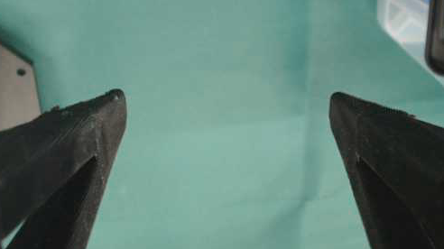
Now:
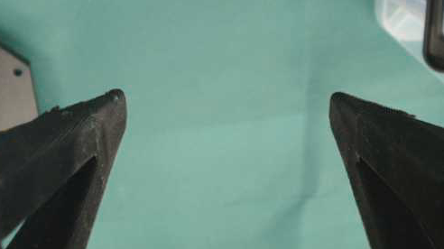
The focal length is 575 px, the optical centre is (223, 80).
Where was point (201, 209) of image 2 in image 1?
[202, 210]
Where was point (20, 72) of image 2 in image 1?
[23, 72]
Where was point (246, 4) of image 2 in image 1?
[249, 6]
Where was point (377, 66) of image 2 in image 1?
[379, 69]
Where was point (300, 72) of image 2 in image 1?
[302, 74]
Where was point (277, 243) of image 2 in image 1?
[277, 244]
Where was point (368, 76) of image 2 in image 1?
[369, 78]
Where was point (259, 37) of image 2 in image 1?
[261, 39]
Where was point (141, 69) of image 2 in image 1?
[143, 69]
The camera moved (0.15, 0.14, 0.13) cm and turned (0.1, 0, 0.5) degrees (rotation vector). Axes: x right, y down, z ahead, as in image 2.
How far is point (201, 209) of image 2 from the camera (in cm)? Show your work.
Match in image 1: (202, 210)
Lens distortion: small
Without the rotation = (202, 210) rotated by (-0.1, 0, -0.5) degrees = (203, 211)
Disparity in x = 203 - 201 = 2 px, too small to triangulate
Depth by eye ~ 45.0 cm
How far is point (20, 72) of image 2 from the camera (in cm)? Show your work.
Match in image 1: (23, 72)
Lens distortion: small
Without the rotation = (23, 72) rotated by (-0.1, 0, -0.5) degrees = (23, 75)
Disparity in x = 23 - 20 = 3 px, too small to triangulate
Depth by eye ~ 36.2 cm
